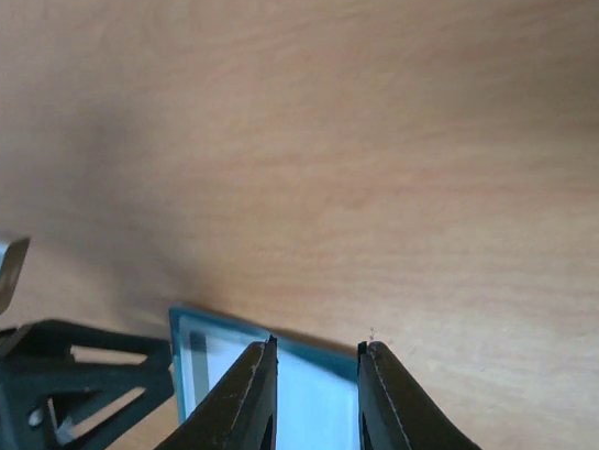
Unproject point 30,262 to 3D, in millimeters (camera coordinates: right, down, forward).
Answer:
(-259, 36, 423)

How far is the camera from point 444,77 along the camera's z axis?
0.529 ft

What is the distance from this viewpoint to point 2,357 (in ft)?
0.71

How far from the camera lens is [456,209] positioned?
16.8 centimetres

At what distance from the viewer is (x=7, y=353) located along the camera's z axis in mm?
220

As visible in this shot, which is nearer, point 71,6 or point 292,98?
point 292,98

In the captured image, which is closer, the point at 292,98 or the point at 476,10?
the point at 476,10

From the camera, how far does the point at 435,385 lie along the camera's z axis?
7.40 inches

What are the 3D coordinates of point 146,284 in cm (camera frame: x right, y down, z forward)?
(-10.7, 4.2, 30.9)

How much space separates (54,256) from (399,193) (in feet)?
1.10

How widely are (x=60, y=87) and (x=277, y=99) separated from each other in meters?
0.21

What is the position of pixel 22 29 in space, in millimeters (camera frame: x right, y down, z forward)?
(-226, -160, 352)

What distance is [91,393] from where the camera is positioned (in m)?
0.27

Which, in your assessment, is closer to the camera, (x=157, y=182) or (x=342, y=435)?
(x=342, y=435)

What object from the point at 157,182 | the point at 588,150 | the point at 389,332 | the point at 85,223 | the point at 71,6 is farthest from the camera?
the point at 85,223

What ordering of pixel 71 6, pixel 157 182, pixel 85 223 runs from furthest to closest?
pixel 85 223
pixel 71 6
pixel 157 182

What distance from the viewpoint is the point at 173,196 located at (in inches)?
10.76

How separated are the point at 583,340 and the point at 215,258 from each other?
0.19m

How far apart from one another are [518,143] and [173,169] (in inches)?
7.71

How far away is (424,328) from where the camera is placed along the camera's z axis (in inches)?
7.33

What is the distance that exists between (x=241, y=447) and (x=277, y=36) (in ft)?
0.61

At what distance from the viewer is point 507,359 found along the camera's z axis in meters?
0.17

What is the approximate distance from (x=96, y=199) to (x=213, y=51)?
0.16 metres
